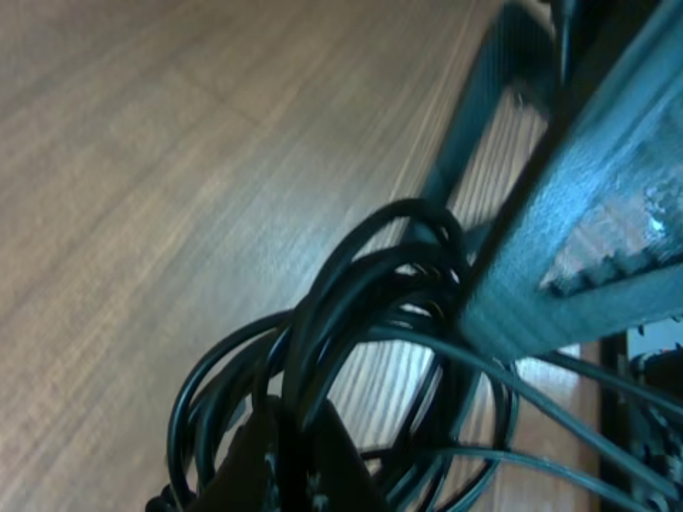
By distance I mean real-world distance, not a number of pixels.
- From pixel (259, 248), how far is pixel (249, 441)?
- 0.27 m
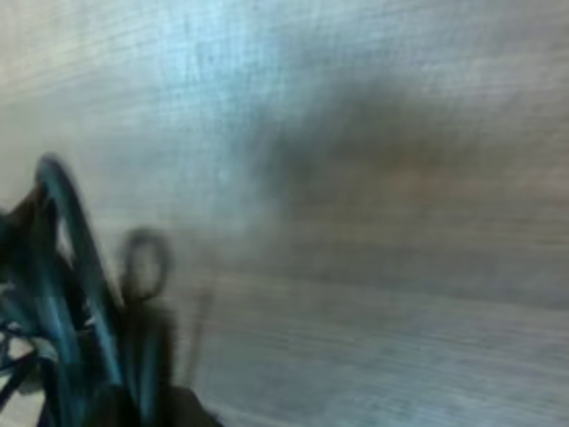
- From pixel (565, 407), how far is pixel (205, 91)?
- 0.14 m
